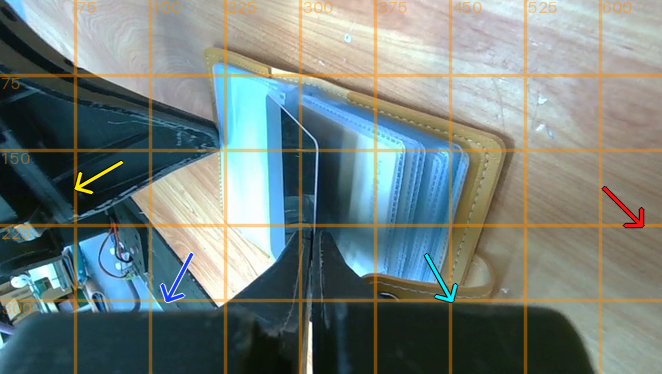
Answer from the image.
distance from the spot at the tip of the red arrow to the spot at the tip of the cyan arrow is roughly 0.055 metres
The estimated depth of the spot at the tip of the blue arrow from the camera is 0.415 metres.
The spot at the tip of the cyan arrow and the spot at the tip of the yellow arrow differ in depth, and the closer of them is the spot at the tip of the cyan arrow.
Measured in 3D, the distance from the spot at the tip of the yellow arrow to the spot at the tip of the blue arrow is 0.265 metres.
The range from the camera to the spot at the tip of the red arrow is 0.097 metres.
